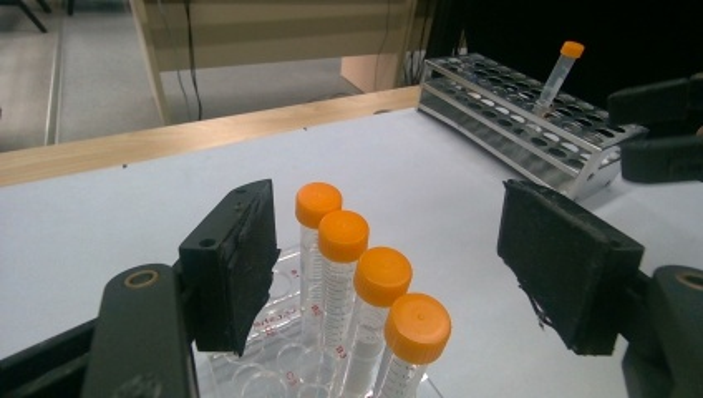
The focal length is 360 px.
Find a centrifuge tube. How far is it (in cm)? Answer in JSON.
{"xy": [418, 322], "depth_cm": 11.7}
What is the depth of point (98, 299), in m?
0.241
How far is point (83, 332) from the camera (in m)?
0.062
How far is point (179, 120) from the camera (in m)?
1.553
